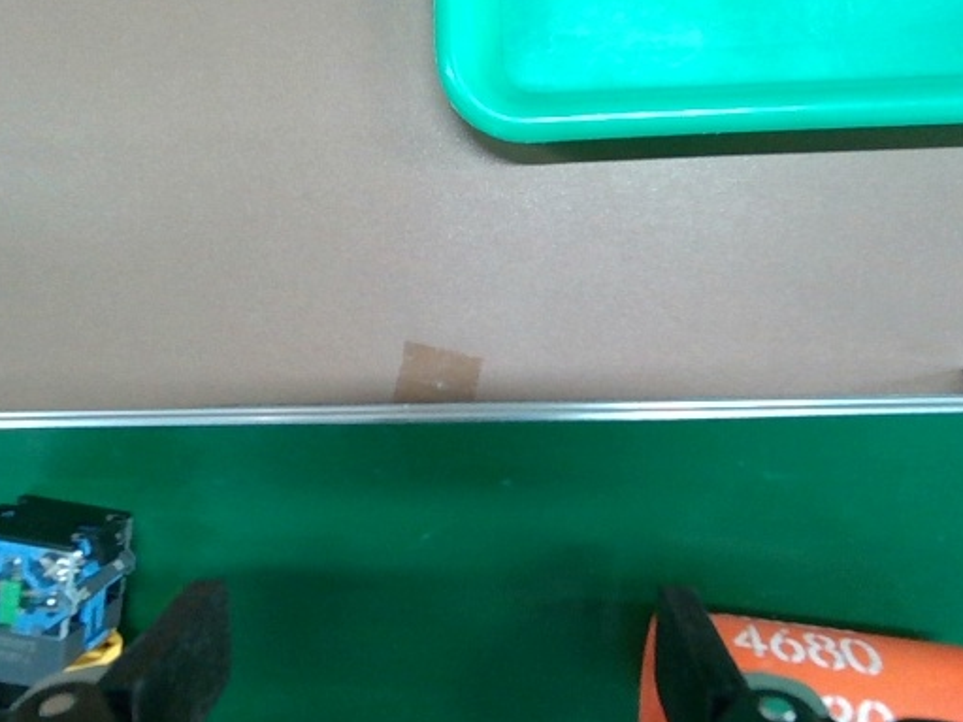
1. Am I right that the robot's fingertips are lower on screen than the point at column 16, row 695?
no
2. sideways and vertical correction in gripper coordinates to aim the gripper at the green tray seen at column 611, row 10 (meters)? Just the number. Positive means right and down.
0.053, -0.164
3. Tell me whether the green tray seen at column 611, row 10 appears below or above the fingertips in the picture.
above
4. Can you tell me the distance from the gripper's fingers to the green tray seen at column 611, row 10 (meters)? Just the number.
0.207
